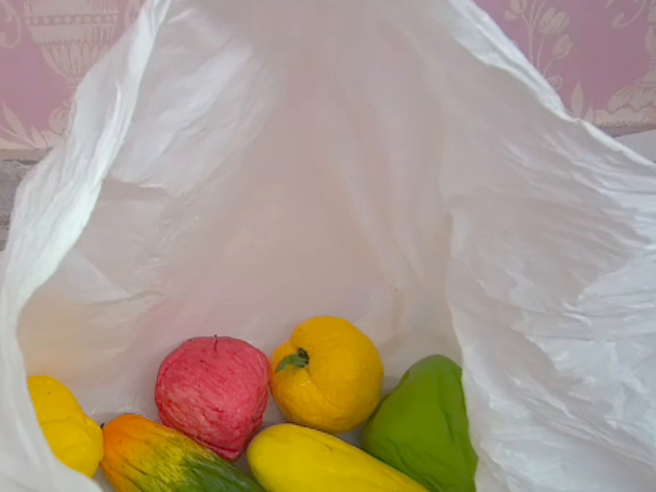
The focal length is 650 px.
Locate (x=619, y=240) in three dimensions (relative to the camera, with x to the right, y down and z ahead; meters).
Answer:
(0.081, 0.000, 0.225)

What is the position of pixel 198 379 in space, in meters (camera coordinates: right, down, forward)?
(-0.072, 0.068, 0.352)

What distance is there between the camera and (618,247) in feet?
0.743

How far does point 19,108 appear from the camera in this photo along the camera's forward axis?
0.592 metres

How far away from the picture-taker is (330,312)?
14.47 inches

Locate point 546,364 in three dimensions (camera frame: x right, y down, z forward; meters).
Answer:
(0.069, 0.039, 0.245)

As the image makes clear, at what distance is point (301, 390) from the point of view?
1.189 feet

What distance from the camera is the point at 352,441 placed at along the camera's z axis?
379 millimetres

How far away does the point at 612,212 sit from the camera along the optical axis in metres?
0.224

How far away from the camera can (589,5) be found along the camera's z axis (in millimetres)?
694

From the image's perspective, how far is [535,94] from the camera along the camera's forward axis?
0.218 m

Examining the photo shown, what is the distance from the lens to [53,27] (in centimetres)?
55.9
